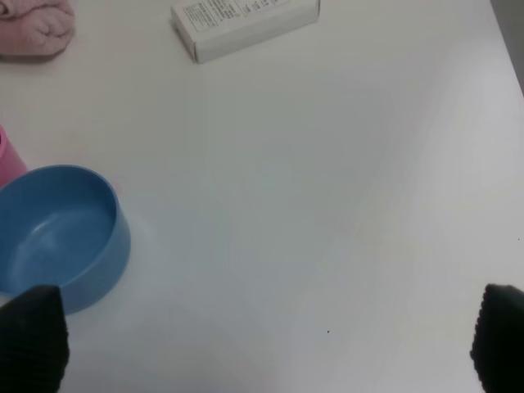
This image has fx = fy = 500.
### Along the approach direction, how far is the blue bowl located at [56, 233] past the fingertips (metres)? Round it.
About 0.29 m along the axis.

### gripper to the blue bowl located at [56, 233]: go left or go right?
Left.

